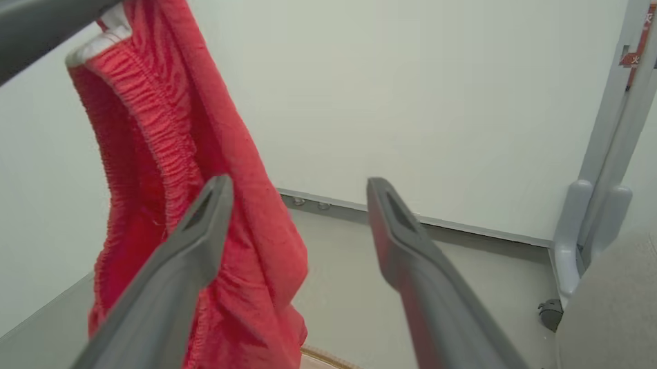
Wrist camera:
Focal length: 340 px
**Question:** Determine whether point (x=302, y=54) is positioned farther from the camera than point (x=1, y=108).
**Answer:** Yes

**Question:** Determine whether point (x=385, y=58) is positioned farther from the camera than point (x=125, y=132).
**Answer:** Yes

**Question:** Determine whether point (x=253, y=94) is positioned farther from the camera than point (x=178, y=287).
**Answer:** Yes

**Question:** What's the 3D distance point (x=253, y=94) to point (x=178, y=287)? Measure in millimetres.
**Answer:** Around 892 mm

